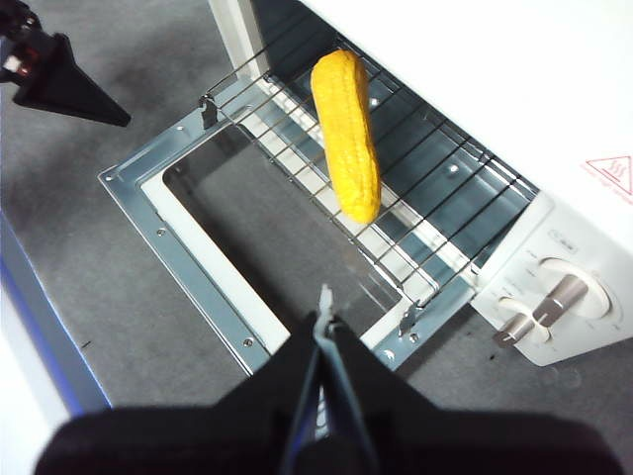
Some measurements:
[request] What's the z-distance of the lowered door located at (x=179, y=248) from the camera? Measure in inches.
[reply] Roughly 14.0 in.
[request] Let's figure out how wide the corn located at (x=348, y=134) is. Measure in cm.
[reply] Roughly 3.5 cm.
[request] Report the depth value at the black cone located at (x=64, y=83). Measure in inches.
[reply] Roughly 13.1 in.
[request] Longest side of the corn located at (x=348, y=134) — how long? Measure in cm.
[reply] Roughly 12.7 cm.
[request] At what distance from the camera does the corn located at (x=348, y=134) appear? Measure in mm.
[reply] Roughly 300 mm.
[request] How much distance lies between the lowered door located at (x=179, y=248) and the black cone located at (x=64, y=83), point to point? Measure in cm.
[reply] Roughly 14.7 cm.
